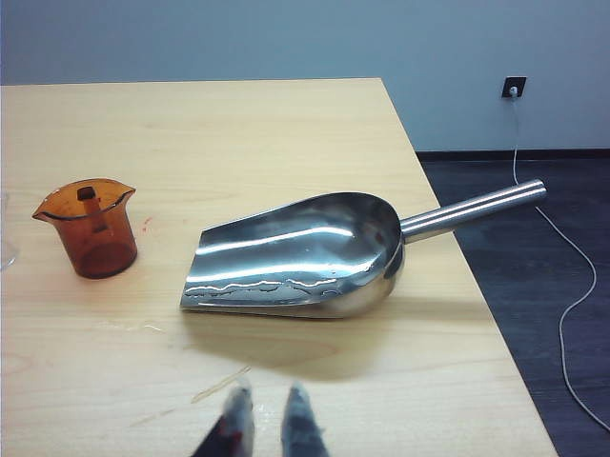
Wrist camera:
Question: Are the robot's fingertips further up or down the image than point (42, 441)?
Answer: Up

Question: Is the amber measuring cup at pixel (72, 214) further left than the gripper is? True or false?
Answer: True

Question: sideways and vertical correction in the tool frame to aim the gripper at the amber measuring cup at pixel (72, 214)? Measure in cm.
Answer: Left by 18.0 cm, then down by 8.7 cm

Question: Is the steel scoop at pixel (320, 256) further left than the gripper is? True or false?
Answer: False

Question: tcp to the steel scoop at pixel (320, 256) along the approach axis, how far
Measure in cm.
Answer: About 21.3 cm

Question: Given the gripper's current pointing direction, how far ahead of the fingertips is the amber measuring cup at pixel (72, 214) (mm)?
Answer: About 228 mm

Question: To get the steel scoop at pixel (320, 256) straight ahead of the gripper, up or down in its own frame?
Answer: Down

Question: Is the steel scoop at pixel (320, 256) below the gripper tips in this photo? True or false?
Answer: False

